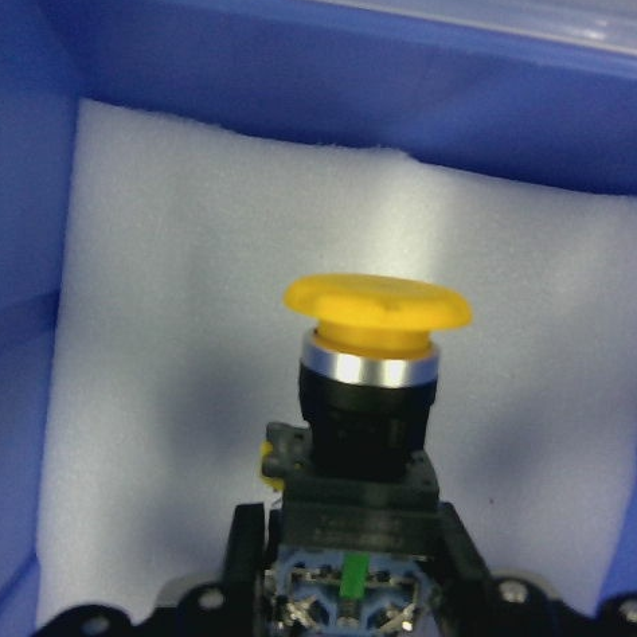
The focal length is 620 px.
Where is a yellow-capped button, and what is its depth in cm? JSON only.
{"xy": [367, 313], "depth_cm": 12.4}
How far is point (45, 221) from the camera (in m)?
0.158
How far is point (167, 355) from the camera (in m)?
0.178
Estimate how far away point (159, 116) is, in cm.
16.6
